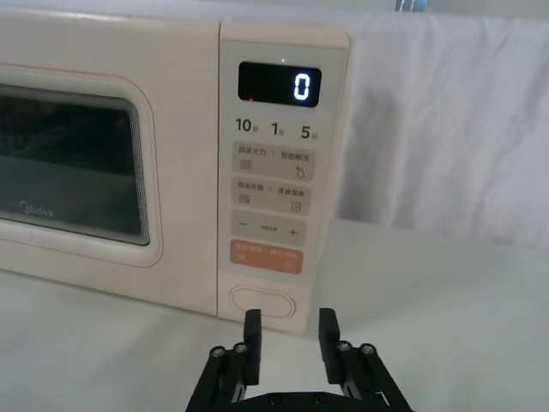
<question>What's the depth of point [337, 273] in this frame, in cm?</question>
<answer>Around 40.7cm.</answer>
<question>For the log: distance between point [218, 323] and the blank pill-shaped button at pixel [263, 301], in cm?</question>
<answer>Around 6.0cm.</answer>
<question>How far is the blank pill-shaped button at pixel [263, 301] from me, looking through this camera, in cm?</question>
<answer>Around 29.0cm.</answer>
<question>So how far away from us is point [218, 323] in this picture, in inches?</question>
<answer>Around 12.6in.</answer>
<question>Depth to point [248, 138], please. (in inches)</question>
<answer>Around 9.2in.</answer>
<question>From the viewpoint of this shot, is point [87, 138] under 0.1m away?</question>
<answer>No.</answer>
